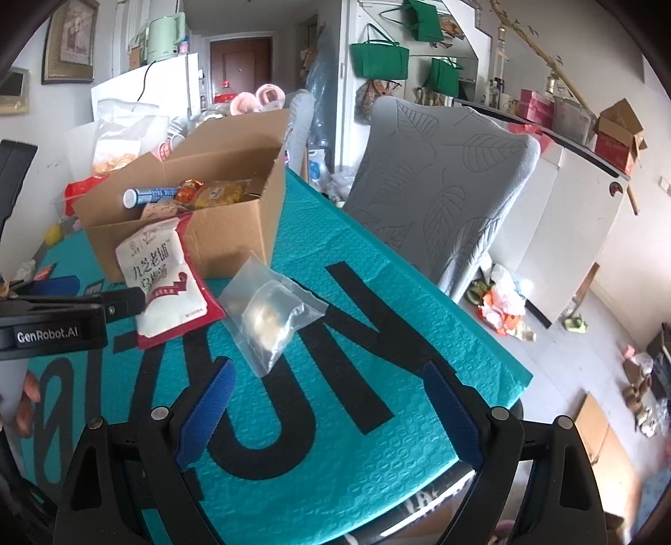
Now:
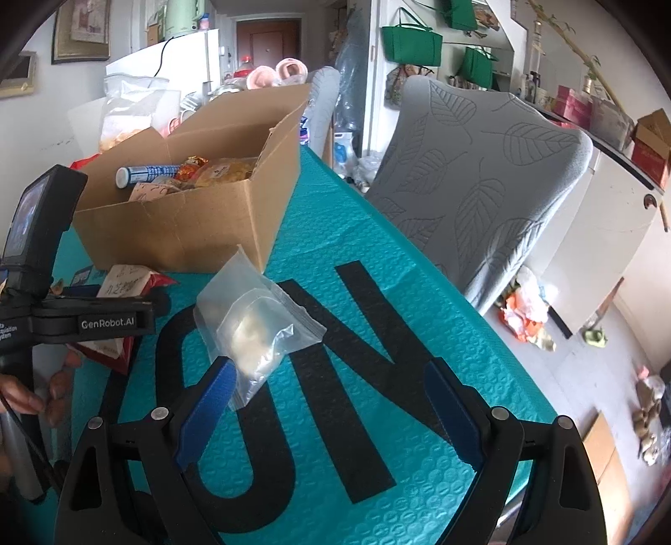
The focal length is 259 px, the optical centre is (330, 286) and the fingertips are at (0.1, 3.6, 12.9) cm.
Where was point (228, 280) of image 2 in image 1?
[245, 278]
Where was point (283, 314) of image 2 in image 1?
[294, 298]
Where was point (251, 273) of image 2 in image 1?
[265, 271]
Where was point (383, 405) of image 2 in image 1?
[375, 360]
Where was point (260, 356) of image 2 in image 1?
[277, 334]
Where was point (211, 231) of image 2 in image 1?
[227, 242]
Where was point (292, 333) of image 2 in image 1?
[303, 310]
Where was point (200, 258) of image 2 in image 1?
[216, 264]
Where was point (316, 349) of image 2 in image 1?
[318, 326]
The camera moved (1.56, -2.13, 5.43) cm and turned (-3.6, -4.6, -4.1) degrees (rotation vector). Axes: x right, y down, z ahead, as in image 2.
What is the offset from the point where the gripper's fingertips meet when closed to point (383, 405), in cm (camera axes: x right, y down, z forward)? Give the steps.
Match in image 1: (375, 360)
Lens distortion: too large to triangulate
Depth ≈ 14.0 cm
Right of the camera ≈ 3.1 cm
Down from the camera ≈ 7.1 cm
From the fingertips = (right, down, depth) - fingertips = (3.1, 7.1, 14.0) - (0.1, 3.6, 12.9) = (3.0, 3.5, 1.1) cm
Between the fingers? no
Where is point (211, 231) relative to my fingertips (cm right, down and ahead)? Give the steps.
Match in image 1: (227, 242)
Lens distortion: too large to triangulate
Depth ≈ 18.4 cm
Right of the camera ≈ -9.3 cm
Down from the camera ≈ -4.3 cm
From the fingertips = (right, down, depth) - fingertips = (-9.3, -4.3, 18.4) - (0.1, 3.6, 12.9) = (-9.4, -7.9, 5.5) cm
Between the fingers? no
